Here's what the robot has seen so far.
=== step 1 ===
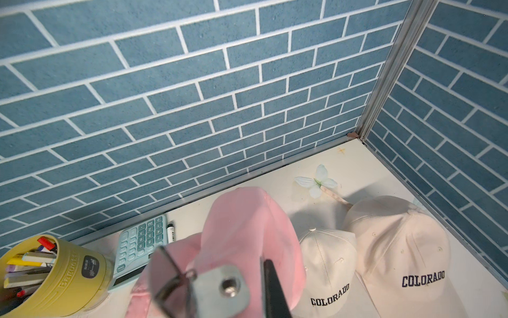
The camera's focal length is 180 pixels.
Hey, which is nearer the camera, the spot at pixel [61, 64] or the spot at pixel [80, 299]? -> The spot at pixel [61, 64]
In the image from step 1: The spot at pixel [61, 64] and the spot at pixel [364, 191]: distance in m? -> 0.675 m
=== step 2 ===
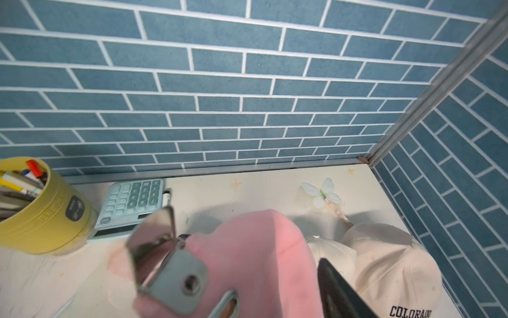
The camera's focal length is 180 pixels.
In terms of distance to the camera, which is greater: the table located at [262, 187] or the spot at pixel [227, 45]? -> The table located at [262, 187]
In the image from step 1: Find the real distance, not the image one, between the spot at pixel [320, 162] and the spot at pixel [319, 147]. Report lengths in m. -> 0.062 m
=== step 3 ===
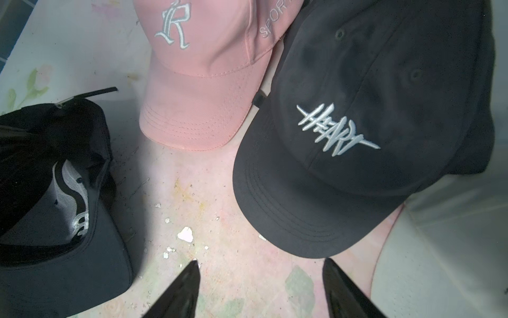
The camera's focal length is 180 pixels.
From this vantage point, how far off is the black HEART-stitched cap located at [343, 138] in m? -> 0.156 m
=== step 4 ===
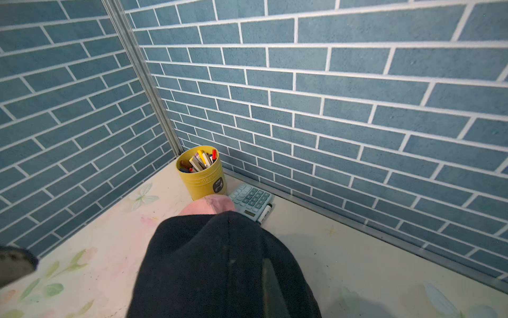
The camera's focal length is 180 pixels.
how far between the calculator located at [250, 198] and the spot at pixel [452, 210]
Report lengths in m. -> 0.448 m
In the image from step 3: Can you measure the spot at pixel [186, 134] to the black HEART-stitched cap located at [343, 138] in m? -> 0.169 m
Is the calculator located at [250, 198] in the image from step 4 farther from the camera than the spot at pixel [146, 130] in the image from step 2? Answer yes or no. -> Yes
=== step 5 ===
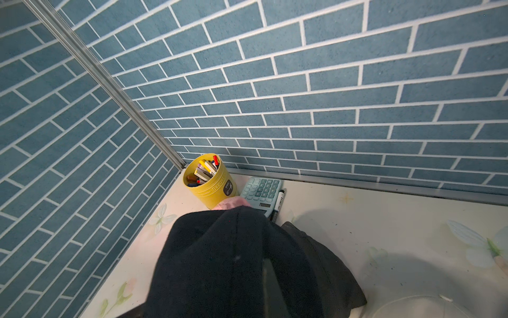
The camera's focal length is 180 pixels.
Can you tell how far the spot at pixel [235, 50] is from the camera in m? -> 0.369 m
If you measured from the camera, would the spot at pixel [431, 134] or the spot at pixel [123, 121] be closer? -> The spot at pixel [431, 134]
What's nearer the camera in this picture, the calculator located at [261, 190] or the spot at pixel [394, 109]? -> The spot at pixel [394, 109]
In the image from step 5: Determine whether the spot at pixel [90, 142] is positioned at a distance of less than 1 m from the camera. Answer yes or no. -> Yes
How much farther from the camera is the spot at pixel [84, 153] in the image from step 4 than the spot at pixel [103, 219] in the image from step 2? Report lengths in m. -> 0.188 m
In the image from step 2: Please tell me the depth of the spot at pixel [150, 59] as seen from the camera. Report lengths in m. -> 0.297 m
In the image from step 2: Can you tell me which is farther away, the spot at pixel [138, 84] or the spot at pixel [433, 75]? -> The spot at pixel [433, 75]
